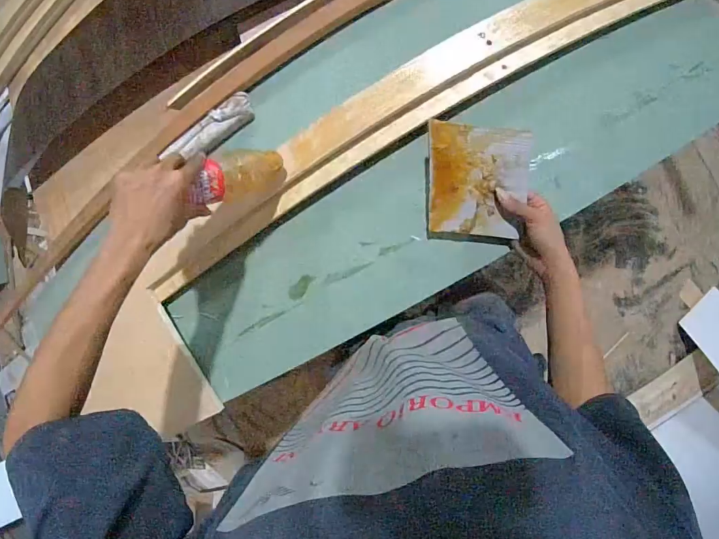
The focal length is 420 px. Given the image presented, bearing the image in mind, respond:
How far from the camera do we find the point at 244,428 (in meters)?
1.531

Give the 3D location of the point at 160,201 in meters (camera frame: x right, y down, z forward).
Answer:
(-0.195, -0.072, 0.382)

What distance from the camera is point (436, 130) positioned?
0.503 metres

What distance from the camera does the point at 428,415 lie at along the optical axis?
283 millimetres

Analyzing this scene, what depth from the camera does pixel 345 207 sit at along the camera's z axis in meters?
0.616

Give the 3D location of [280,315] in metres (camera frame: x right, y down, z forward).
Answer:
(-0.124, 0.072, 0.645)

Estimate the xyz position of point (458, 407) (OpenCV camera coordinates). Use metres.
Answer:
(0.075, 0.097, 0.289)

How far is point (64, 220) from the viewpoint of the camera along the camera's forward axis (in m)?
0.803

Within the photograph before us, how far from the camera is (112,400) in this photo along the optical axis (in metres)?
0.718

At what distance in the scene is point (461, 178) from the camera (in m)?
0.516

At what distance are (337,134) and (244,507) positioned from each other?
47.3cm

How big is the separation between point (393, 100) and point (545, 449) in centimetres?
46.4

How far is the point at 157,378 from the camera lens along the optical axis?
0.662m

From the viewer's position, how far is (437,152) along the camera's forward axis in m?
0.513

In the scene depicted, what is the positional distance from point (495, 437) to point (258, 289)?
48.6cm
